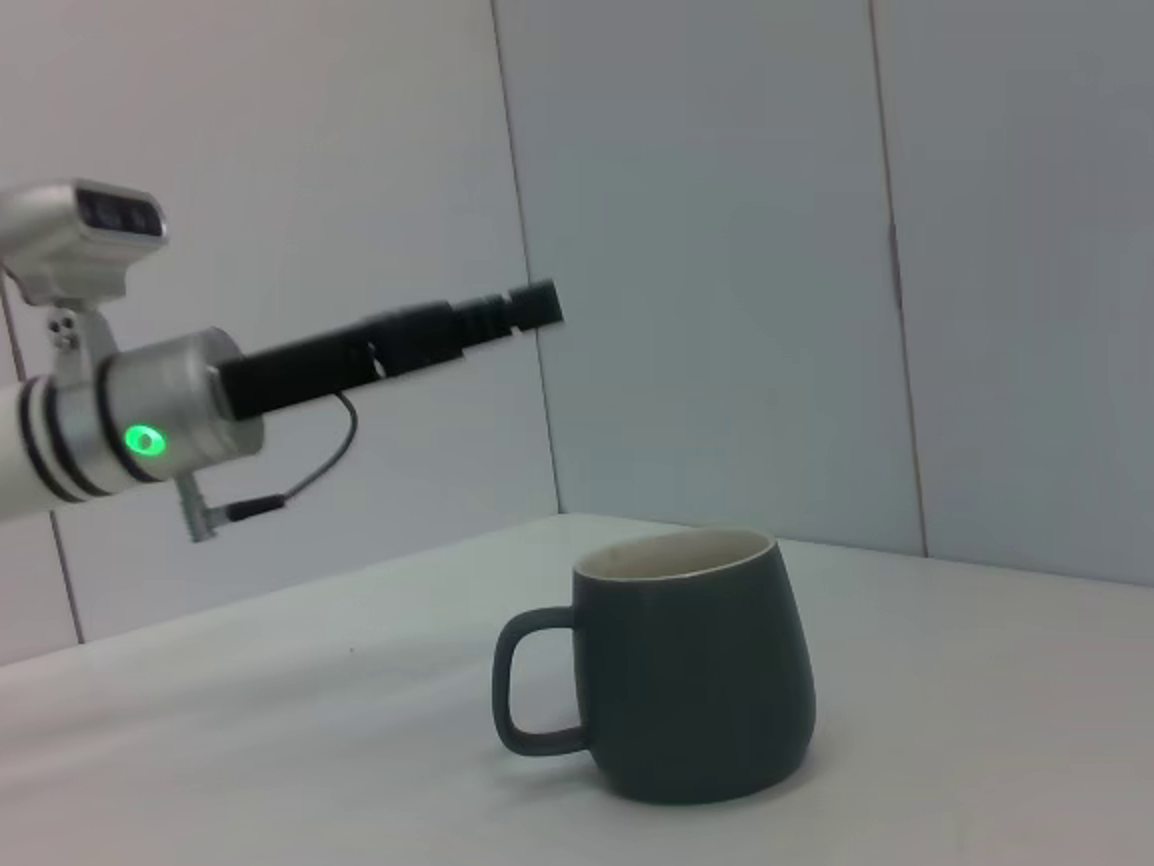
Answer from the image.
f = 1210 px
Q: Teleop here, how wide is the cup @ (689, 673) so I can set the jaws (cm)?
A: 13.1 centimeters or so.
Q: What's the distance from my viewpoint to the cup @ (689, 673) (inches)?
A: Looks like 18.1 inches.
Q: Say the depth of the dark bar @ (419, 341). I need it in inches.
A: It's about 20.7 inches away.
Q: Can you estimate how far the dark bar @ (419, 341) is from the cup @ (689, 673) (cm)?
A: Roughly 18.7 centimeters in a straight line.
